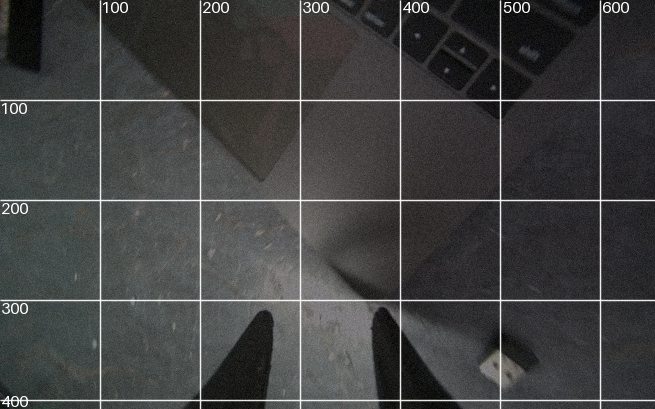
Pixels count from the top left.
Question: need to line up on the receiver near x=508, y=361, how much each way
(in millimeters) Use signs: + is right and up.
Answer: (83, -19)

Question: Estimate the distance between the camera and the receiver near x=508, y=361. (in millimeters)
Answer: 102

